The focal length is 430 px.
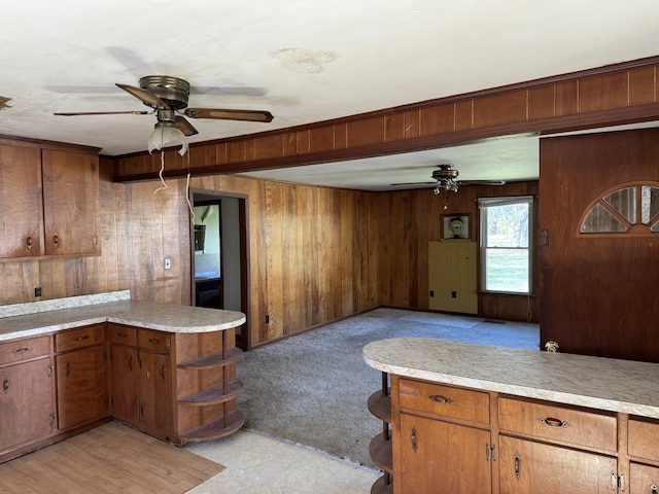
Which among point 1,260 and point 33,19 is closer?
point 33,19

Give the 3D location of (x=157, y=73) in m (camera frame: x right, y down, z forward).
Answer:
(-0.77, -0.77, 1.94)

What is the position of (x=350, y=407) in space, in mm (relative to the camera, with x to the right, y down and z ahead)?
(184, 1392, 3777)

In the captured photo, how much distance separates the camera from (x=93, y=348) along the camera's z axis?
336cm

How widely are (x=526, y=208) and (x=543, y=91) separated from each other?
5263 mm

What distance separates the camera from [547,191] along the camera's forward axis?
2428mm

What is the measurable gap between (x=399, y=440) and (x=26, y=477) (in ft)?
7.78

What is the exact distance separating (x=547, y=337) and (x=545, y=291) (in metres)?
0.26

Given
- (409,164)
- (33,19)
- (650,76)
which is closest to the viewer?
(33,19)

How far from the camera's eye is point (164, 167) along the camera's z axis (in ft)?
12.2

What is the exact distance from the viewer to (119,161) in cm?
410

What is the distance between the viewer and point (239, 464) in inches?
113

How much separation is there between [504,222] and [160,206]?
5285mm

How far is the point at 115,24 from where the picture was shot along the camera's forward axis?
1485 millimetres

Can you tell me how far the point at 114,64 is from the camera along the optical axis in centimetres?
183

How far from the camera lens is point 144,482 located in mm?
2672

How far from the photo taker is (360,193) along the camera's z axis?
789cm

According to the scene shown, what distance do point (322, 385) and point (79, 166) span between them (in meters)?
2.97

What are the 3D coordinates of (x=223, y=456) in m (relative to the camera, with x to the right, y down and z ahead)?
(-0.72, 1.43, 2.97)

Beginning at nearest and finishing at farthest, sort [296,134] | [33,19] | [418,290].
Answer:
1. [33,19]
2. [296,134]
3. [418,290]

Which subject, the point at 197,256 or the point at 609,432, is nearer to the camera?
the point at 609,432

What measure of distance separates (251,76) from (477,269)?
20.0ft
